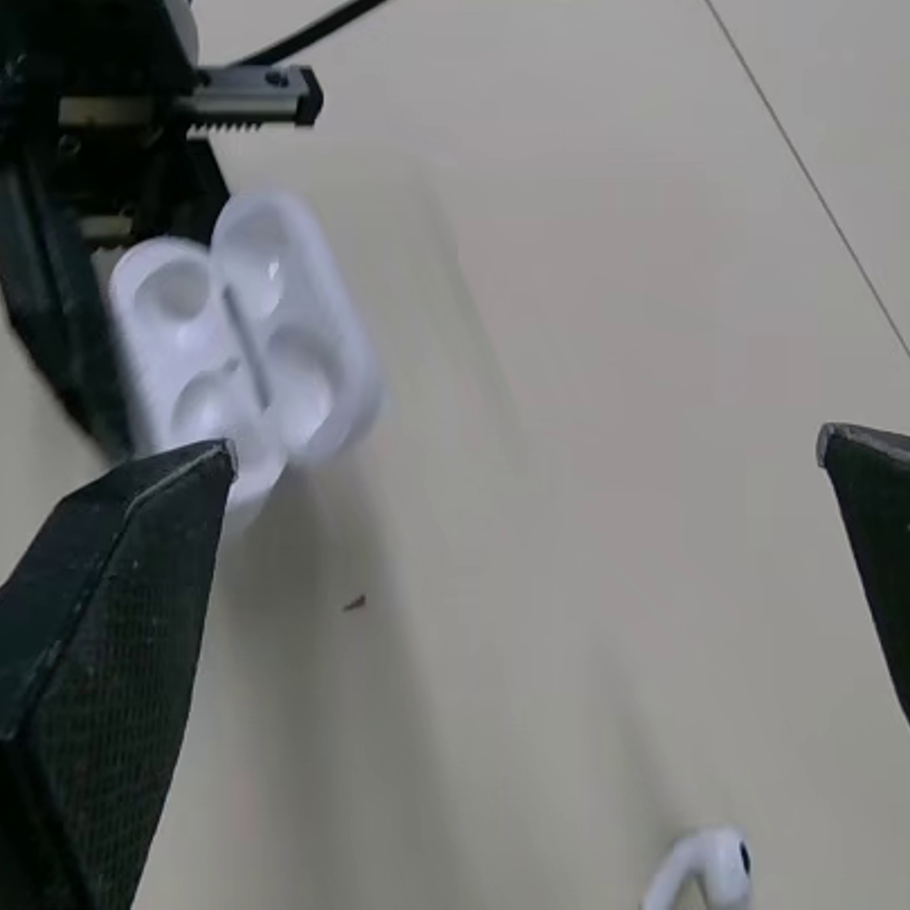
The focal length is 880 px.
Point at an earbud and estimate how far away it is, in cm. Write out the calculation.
Pixel: (693, 870)
Edge pixels: (659, 868), (751, 868)
Apparent size = 751 - 659 = 92 px
Physical size ≈ 2.4 cm
Distance = focal length · physical size / apparent size = 880 · 2.4 / 92 = 23.0 cm
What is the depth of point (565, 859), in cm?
21.4
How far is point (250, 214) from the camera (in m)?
0.173
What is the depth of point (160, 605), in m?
0.080
